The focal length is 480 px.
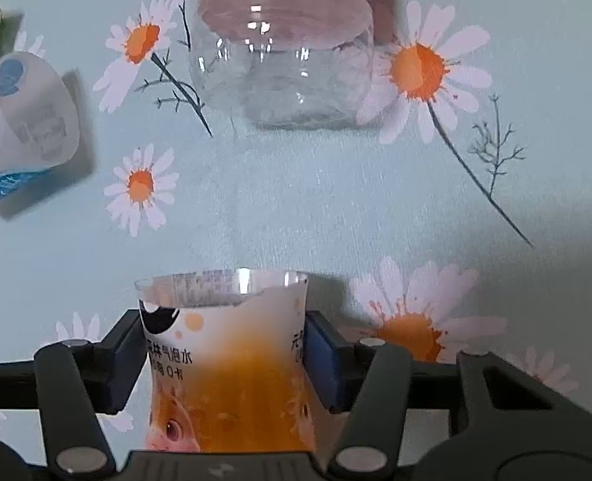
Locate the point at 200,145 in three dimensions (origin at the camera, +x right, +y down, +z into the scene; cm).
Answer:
(-4.0, -4.0, 19.5)

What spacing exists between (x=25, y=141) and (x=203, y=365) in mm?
132

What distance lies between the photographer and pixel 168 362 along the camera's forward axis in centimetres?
11.9

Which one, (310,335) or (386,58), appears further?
(386,58)

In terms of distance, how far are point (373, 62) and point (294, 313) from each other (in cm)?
10.5

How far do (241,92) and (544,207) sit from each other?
0.123 metres

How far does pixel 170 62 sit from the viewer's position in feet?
0.663

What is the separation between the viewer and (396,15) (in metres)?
0.173

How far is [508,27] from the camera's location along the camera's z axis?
160 millimetres

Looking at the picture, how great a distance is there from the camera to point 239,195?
19.0cm

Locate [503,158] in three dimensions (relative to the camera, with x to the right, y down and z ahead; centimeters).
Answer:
(7.7, -2.8, 16.1)

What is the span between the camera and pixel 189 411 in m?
0.119

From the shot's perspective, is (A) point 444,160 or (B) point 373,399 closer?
(B) point 373,399

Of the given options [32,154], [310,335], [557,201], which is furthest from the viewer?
[32,154]

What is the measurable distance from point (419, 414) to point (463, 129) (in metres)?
0.103

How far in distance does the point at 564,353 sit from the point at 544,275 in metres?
0.030

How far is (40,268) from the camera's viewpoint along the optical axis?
22.0cm

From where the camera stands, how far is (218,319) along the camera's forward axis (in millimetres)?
115

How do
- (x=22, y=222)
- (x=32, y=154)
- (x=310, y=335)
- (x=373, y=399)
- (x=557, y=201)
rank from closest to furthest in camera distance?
(x=373, y=399), (x=310, y=335), (x=557, y=201), (x=32, y=154), (x=22, y=222)

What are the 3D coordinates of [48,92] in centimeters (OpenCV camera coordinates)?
(-11.4, -6.9, 19.3)

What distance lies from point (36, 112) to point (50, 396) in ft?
0.516

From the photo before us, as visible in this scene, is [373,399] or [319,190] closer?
[373,399]

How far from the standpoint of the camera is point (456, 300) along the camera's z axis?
0.165 metres
